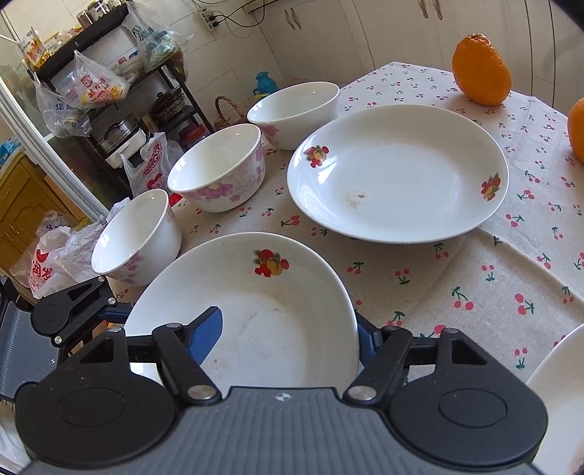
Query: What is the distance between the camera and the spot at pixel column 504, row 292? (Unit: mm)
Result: Approximately 128 mm.
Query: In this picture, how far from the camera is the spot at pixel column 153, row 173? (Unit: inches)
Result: Depth: 43.7 in.
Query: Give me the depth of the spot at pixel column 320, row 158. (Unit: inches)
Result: It's about 9.5 in away.
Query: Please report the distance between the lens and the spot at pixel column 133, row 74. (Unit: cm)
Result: 92.7 cm or so.
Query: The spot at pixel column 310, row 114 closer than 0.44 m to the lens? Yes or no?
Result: Yes
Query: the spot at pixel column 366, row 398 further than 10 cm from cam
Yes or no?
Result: No
